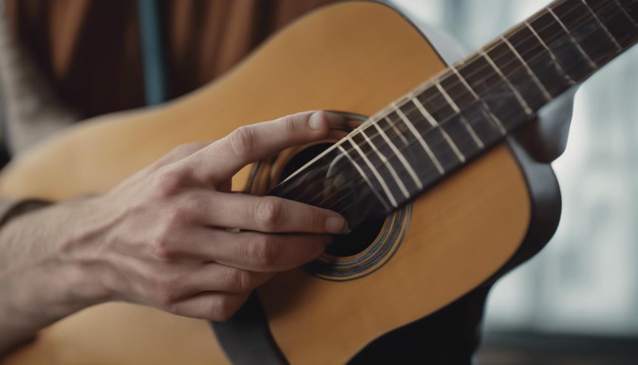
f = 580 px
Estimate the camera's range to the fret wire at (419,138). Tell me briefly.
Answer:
Depth: 38.5 cm.
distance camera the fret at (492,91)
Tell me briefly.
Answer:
Maybe 37.0 cm.
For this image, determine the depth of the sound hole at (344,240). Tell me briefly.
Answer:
Maybe 42.9 cm.
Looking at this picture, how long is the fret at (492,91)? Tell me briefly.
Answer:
Approximately 5.2 cm.
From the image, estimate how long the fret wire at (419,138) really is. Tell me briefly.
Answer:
Roughly 5.8 cm at its longest.
